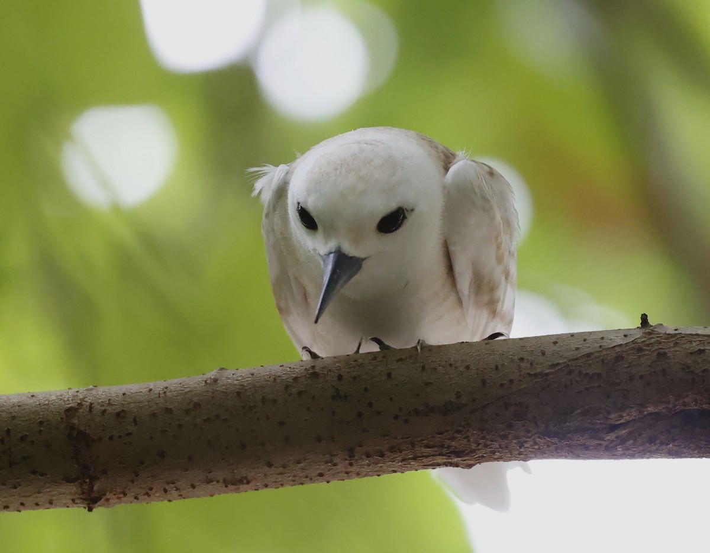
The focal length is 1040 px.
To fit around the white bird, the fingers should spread 8 centimetres.
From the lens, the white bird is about 31 centimetres away.
